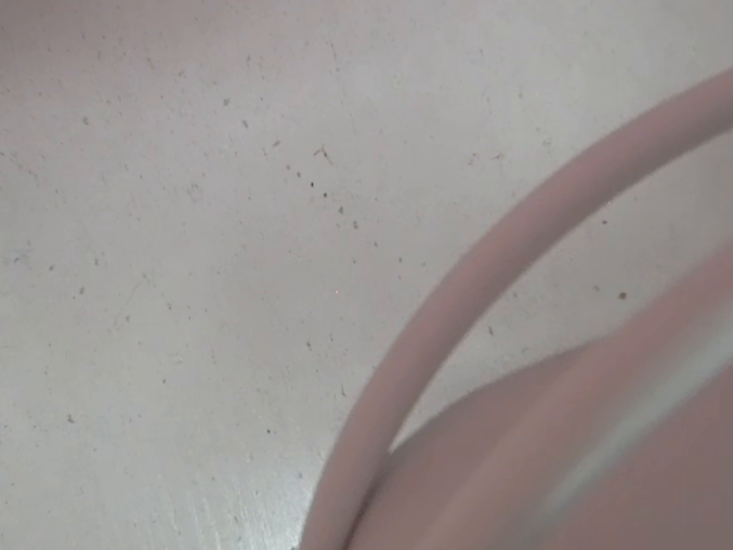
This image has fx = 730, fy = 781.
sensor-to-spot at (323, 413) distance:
7 inches
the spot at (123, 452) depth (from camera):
7 inches
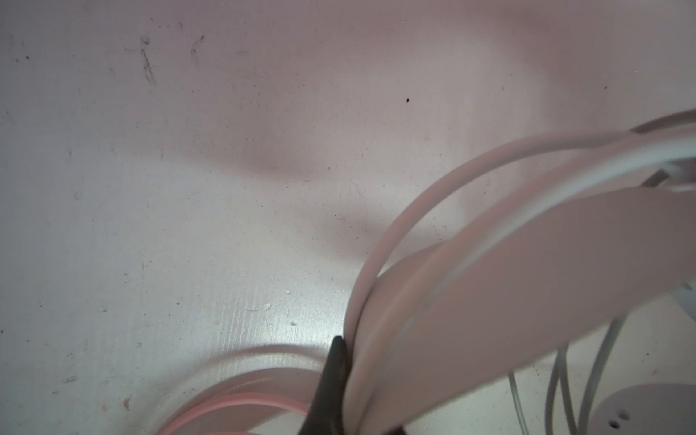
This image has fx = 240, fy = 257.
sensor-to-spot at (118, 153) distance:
5 inches
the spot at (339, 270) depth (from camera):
7 inches
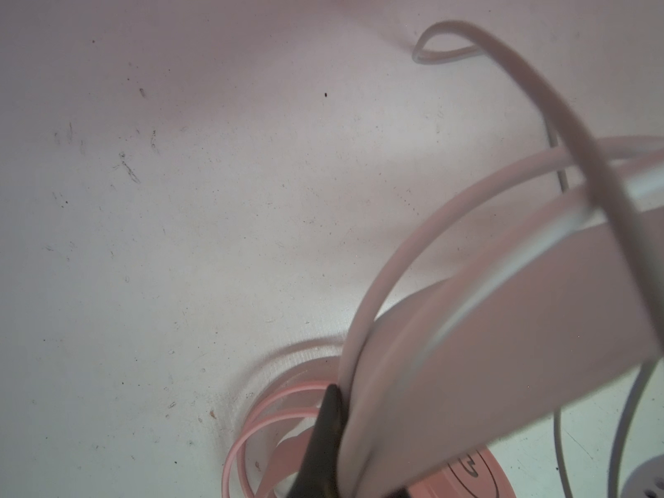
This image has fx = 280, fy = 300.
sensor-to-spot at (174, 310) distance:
9 inches
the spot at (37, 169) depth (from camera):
8 inches
